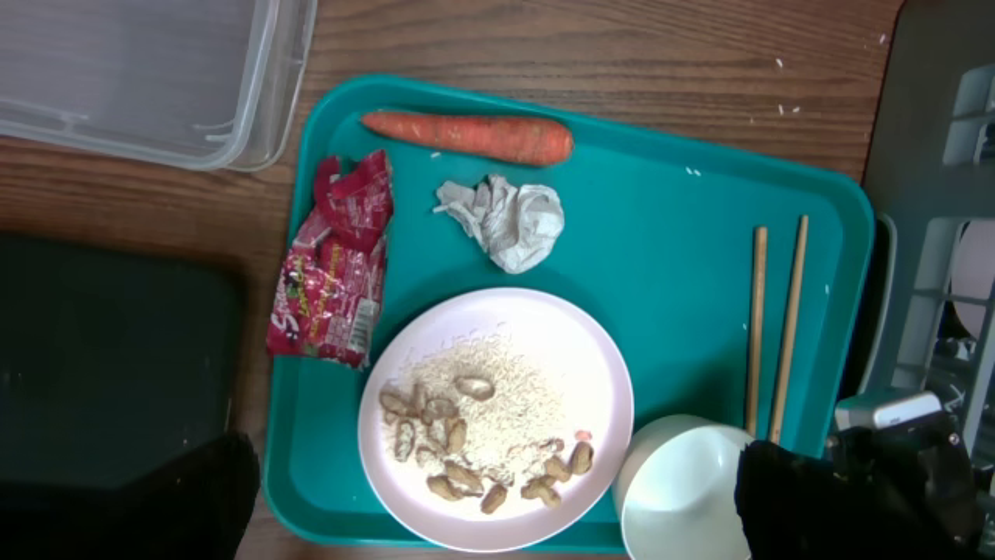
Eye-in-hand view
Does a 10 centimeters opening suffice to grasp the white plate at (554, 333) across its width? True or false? False.
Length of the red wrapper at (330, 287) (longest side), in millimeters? 113 millimeters or so.
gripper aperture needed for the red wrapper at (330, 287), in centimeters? I'd say 5.4 centimeters.
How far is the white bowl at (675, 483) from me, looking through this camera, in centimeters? Depth: 38.6 centimeters.
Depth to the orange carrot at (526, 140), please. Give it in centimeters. Roughly 30.6 centimeters from the viewpoint.
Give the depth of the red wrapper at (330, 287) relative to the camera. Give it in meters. Maybe 0.301 meters.
